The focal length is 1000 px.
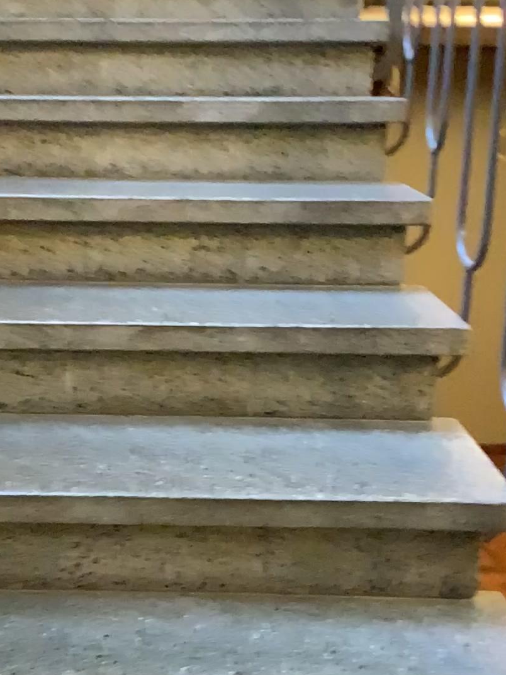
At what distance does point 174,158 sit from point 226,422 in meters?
0.74

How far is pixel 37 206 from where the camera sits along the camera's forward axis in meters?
1.99

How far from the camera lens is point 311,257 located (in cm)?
189

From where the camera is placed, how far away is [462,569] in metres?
1.42

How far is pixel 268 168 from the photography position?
2.12m

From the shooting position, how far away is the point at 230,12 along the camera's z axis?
2526 mm

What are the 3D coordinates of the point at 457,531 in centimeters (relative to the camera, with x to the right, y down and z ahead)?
(28, 27, 139)

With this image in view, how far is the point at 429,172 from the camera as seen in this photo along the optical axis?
1862 millimetres

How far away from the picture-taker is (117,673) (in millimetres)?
1219

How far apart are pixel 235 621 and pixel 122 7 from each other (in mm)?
1715

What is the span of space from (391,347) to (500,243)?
0.25 m

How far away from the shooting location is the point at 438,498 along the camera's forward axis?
4.57ft

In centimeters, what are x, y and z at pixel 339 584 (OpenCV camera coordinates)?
(12, 35, 143)

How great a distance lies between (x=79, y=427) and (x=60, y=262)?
42 centimetres

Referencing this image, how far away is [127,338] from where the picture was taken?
162cm

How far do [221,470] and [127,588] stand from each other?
0.71 feet

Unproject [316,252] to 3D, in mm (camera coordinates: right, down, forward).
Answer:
(117, -158, 1902)
